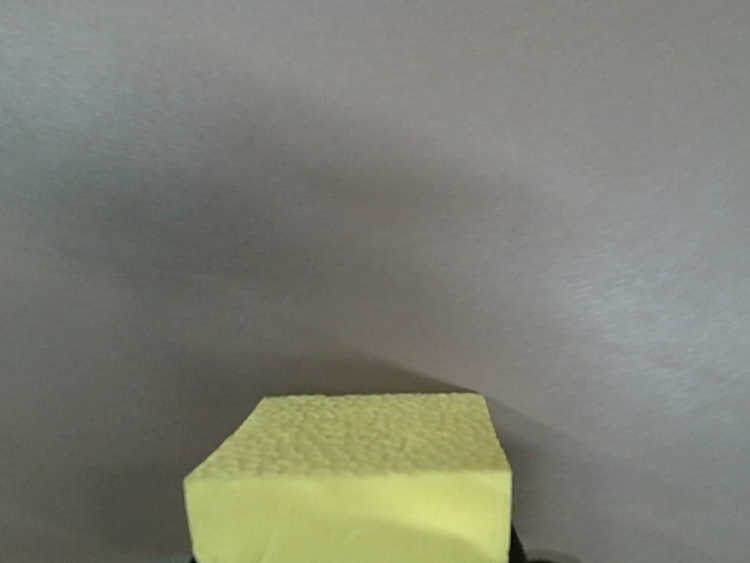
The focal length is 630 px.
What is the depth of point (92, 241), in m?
0.175
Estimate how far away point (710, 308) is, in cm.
16.7
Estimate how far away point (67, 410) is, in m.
0.178
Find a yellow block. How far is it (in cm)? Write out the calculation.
Pixel: (351, 516)
Opposite edges: (191, 532), (508, 532)
Size in pixels = 508 - 191 = 317 px
Physical size ≈ 5.5 cm
Depth = focal length × physical size / size in pixels = 630 × 5.5 / 317 = 10.9 cm
